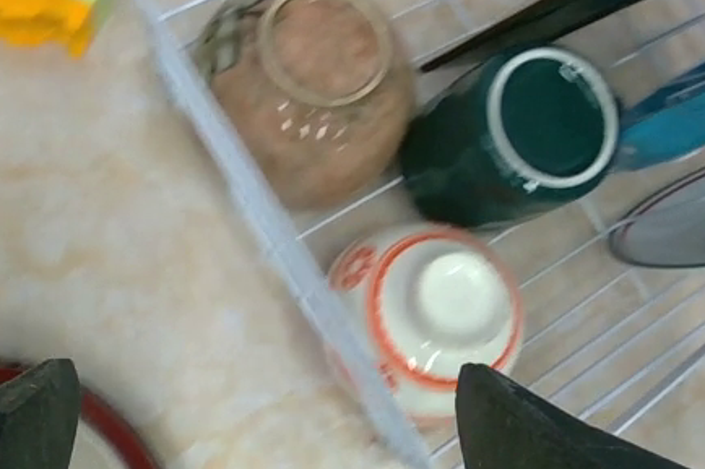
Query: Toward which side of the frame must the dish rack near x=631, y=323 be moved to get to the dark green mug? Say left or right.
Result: Left
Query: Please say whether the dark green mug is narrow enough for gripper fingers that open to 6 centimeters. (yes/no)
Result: No
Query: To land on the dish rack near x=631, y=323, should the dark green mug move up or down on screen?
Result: Down
